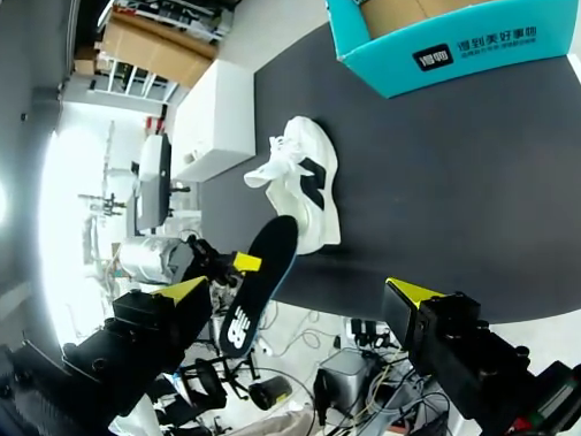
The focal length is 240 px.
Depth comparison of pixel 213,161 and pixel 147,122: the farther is pixel 147,122.
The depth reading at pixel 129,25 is 1.91 m.
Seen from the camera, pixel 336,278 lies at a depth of 0.48 m.
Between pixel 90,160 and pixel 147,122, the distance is 1.61 m.
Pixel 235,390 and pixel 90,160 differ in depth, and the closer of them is pixel 235,390.
